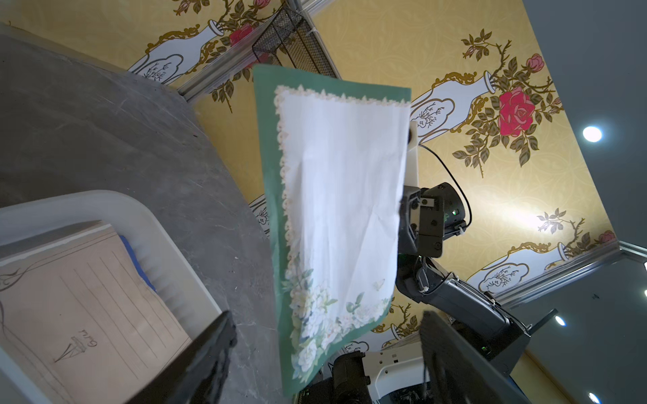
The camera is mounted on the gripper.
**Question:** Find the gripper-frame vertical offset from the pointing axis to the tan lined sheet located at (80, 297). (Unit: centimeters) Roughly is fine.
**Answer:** 10 centimeters down.

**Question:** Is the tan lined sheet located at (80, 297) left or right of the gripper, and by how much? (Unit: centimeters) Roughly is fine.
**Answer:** 25 centimeters left.

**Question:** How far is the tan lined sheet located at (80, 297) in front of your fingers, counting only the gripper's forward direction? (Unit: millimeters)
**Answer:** 98 millimeters.

